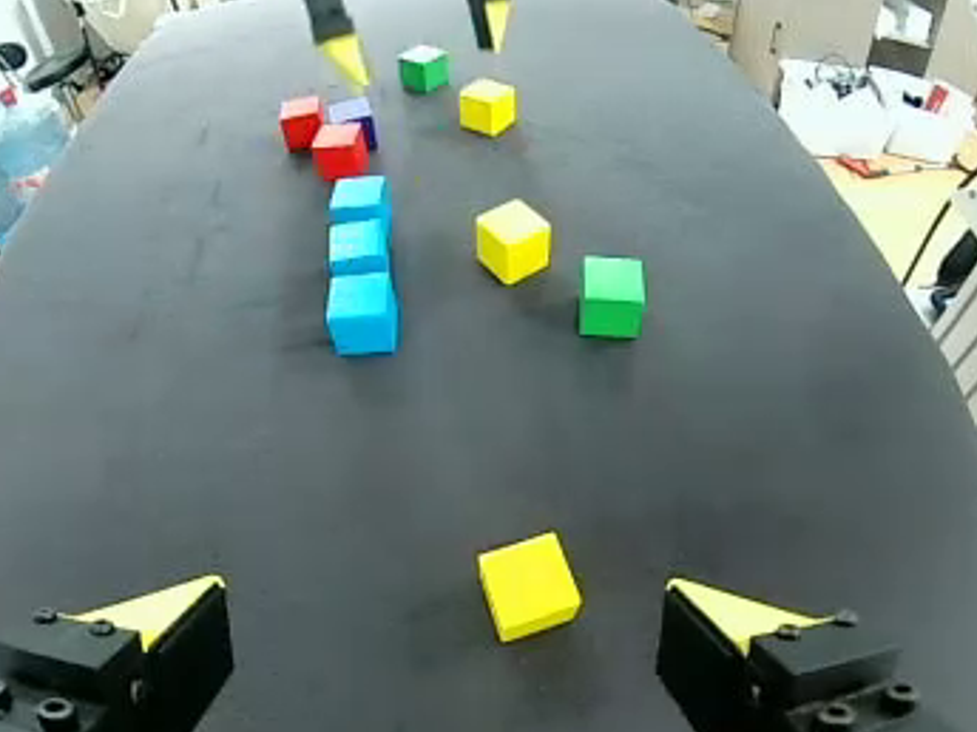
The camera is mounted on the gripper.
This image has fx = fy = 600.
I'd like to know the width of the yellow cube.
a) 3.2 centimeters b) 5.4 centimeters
a
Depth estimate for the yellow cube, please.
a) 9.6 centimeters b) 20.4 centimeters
b
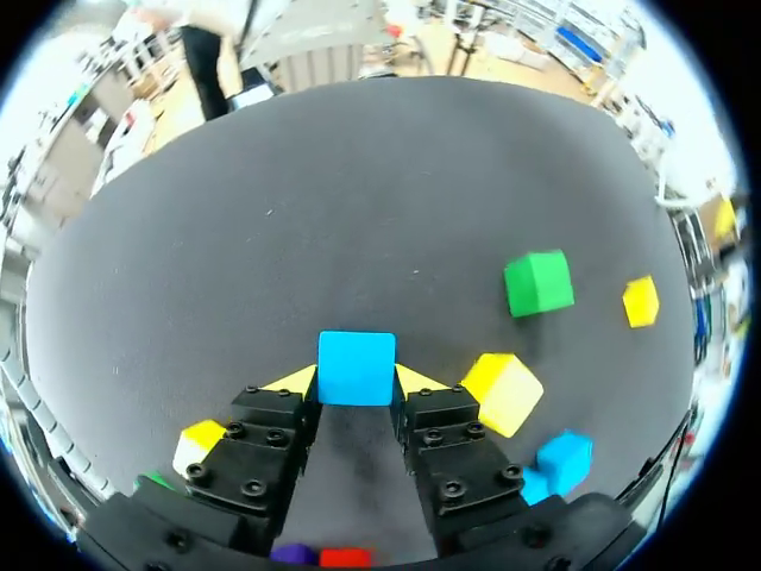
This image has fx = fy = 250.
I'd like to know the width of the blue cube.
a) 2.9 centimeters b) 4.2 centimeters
a
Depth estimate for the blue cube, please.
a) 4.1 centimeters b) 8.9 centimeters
b
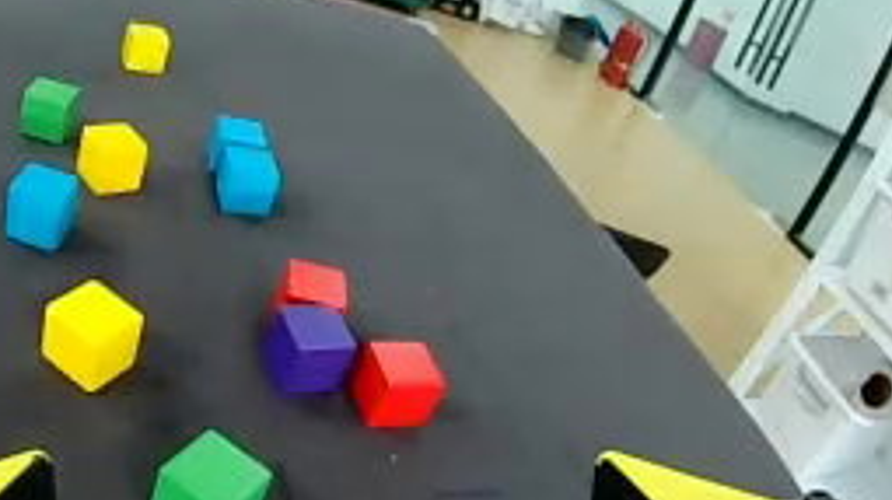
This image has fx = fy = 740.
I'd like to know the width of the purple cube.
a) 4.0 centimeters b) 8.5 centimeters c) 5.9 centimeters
a
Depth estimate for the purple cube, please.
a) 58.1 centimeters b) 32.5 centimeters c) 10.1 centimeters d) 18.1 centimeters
b
